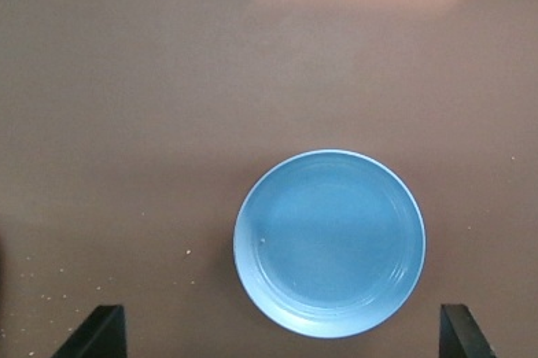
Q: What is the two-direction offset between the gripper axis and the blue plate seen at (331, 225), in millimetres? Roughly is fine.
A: Right: 23 millimeters; down: 91 millimeters.
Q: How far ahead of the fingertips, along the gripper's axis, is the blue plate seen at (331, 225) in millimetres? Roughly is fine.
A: 396 millimeters.
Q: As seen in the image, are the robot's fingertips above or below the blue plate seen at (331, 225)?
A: Below.
